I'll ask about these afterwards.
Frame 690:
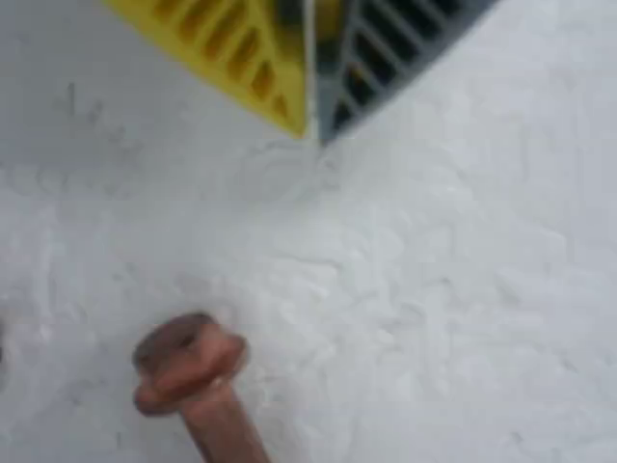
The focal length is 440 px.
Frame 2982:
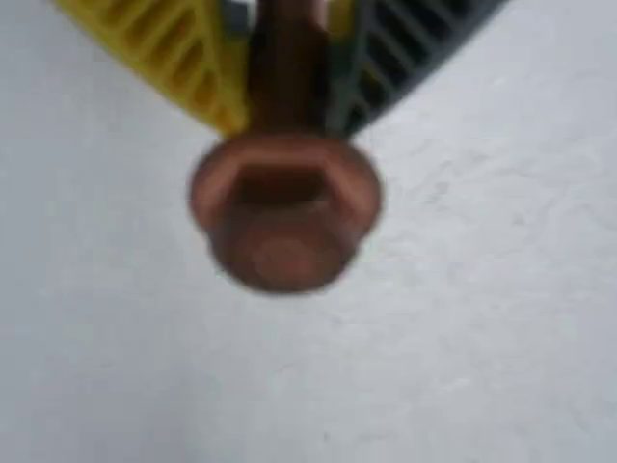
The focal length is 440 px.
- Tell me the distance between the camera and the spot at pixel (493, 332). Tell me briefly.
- About 27.5 centimeters from the camera.
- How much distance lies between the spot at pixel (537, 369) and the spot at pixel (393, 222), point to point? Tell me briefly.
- About 12.4 centimeters.
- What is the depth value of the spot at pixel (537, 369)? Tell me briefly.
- Estimated at 27.0 centimeters.
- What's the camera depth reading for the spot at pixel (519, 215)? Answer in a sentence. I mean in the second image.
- I'd say 27.7 centimeters.
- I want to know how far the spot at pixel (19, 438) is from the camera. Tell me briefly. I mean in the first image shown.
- 14.7 centimeters, roughly.
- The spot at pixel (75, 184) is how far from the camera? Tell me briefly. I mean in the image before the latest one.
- 16.9 centimeters from the camera.
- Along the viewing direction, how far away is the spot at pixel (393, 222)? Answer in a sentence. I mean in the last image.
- That's 28.9 centimeters.
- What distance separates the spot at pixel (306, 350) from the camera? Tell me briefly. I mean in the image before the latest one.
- 15.6 centimeters, roughly.
